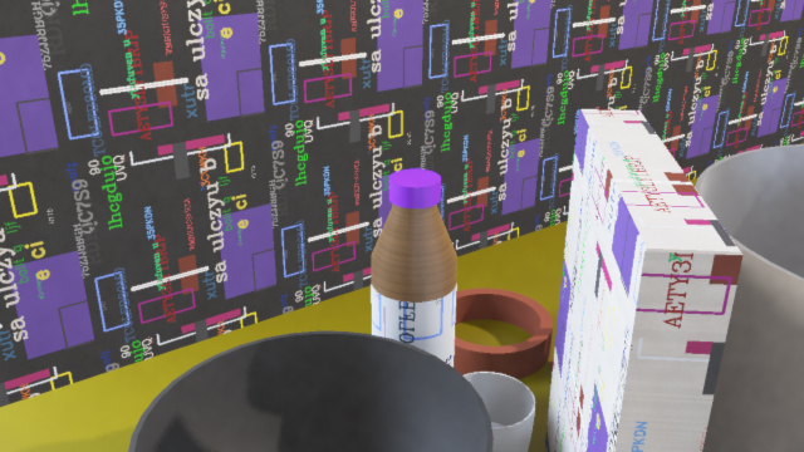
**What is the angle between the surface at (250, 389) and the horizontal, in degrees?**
73

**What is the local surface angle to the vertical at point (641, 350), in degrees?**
0

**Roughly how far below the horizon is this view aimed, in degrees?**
24

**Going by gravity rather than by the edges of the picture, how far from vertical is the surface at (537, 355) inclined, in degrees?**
0

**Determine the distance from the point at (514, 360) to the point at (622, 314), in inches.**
11

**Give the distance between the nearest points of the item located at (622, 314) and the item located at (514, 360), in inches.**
3

